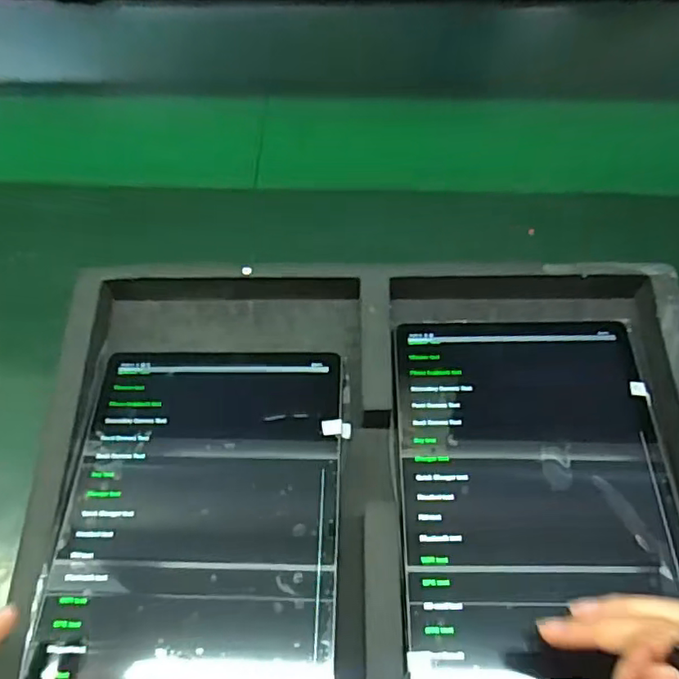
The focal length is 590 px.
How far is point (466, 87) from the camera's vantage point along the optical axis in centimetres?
130.4

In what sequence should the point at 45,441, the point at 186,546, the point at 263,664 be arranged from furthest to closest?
1. the point at 45,441
2. the point at 186,546
3. the point at 263,664

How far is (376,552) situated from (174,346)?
0.699 ft

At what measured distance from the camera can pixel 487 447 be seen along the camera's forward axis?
374mm

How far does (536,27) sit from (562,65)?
0.097 meters

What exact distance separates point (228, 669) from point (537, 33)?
1184 millimetres

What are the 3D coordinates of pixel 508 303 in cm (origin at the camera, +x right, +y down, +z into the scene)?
(13.1, -2.2, 46.6)

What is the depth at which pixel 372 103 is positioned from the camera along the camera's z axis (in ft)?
4.436

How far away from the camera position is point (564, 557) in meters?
0.328

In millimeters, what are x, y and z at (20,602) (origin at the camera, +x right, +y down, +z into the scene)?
(-182, 152, 320)

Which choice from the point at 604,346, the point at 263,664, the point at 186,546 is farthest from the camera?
the point at 604,346

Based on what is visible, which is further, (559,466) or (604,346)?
(604,346)

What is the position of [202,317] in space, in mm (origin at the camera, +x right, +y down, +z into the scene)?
(-102, -11, 458)

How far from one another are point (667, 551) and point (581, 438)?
0.274 ft

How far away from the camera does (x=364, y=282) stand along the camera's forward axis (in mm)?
437

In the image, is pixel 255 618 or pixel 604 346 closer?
pixel 255 618

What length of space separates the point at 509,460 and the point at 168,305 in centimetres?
27.7

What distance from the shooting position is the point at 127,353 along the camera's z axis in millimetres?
435

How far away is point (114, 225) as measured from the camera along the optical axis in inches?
24.77

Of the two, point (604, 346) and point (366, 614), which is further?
point (604, 346)

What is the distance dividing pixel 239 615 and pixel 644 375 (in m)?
0.315

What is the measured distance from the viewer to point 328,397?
1.318 feet

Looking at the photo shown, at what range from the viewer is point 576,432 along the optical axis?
376 mm
